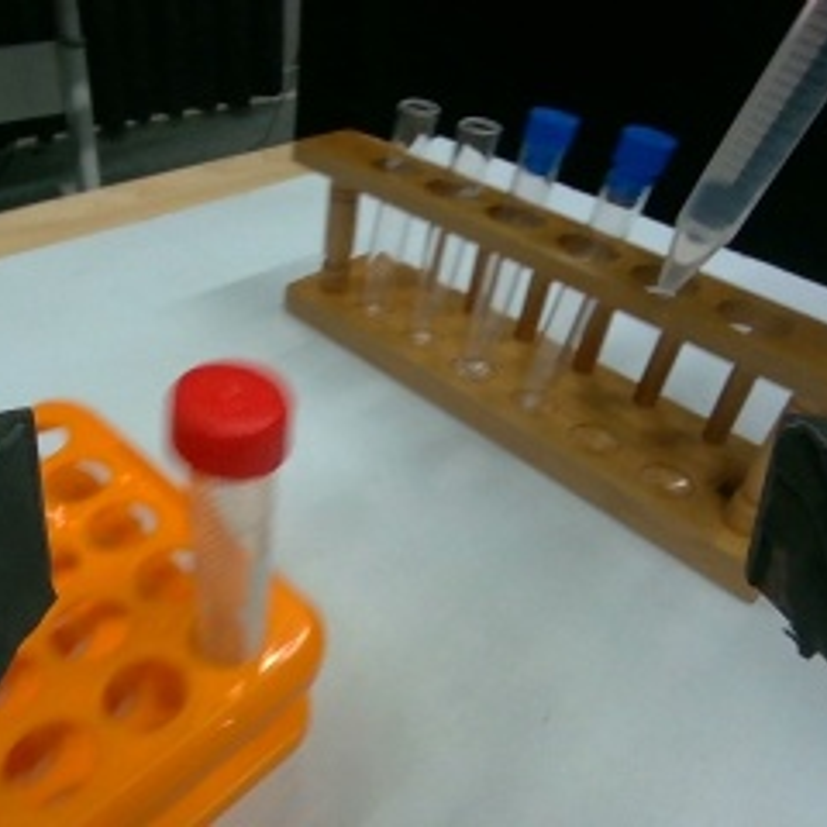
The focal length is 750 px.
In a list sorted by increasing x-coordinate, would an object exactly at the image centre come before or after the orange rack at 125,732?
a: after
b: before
a
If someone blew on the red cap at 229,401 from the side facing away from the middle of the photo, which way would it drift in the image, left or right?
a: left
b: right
b
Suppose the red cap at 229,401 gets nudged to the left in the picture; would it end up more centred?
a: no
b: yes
a
